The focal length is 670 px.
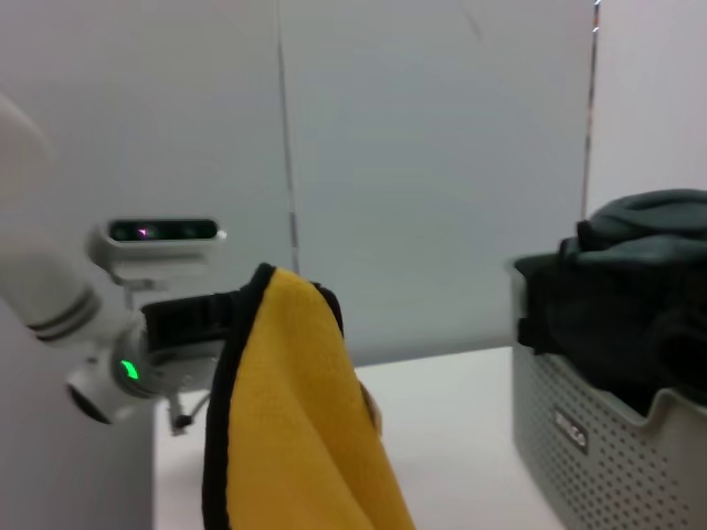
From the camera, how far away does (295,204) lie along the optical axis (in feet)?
2.573

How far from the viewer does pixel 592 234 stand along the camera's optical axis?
567 mm

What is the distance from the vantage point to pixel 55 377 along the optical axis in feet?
2.474

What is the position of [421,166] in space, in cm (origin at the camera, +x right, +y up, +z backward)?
(7.4, 12.3, -81.6)

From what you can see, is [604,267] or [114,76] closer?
[604,267]

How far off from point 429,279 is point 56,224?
0.442 m

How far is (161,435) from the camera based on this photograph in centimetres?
67.6

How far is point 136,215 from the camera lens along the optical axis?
737mm

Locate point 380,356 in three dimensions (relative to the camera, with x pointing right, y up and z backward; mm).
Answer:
(26, -118, -881)

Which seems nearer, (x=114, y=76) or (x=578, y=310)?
(x=578, y=310)

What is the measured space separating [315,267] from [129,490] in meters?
0.353

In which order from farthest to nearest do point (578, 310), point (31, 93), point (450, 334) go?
point (450, 334), point (31, 93), point (578, 310)

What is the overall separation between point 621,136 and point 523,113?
12.4 cm

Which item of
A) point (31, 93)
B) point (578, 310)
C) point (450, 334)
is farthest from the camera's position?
point (450, 334)

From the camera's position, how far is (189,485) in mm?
596

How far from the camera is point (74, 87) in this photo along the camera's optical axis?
0.683 meters

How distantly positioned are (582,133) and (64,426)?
724 mm

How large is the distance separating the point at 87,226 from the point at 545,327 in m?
0.493

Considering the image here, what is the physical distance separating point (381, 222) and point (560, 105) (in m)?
0.270

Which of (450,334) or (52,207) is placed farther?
(450,334)

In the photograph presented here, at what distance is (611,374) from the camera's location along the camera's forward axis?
1.455ft

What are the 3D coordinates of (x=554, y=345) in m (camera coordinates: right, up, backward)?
(0.145, -0.058, -0.503)

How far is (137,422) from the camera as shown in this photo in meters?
0.797
